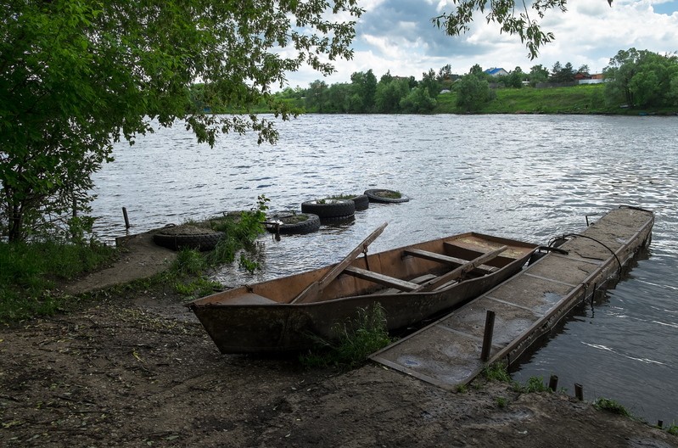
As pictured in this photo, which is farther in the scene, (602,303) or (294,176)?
(294,176)

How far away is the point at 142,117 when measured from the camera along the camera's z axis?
9.67m

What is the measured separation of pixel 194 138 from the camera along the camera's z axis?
60.8 m

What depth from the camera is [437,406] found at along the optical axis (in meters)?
5.33

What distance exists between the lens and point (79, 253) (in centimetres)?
959

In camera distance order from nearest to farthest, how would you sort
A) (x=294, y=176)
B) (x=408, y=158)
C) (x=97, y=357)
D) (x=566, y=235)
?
(x=97, y=357) → (x=566, y=235) → (x=294, y=176) → (x=408, y=158)

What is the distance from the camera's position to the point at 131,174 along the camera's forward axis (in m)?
30.2

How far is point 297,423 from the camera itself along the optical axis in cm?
497

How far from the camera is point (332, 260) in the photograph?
12812 millimetres

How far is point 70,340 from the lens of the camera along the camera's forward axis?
21.7 ft

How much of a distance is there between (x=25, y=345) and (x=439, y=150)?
124 ft

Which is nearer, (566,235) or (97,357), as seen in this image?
(97,357)

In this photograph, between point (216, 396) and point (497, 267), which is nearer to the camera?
point (216, 396)

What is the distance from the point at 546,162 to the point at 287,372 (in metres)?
30.6

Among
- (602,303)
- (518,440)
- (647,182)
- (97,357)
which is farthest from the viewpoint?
(647,182)

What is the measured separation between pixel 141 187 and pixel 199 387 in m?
21.5

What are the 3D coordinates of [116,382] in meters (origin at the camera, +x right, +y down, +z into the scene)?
(-2.48, 1.76, 5.70)

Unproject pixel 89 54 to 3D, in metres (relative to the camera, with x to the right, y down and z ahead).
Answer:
(-3.25, -2.20, 6.65)

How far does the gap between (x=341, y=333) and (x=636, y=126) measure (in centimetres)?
6540

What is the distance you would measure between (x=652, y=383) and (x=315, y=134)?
5988 centimetres

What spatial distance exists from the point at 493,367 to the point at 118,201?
19200 mm

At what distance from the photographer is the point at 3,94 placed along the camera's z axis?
6547 millimetres

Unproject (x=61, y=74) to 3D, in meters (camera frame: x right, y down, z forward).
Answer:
(-3.43, -1.85, 6.31)
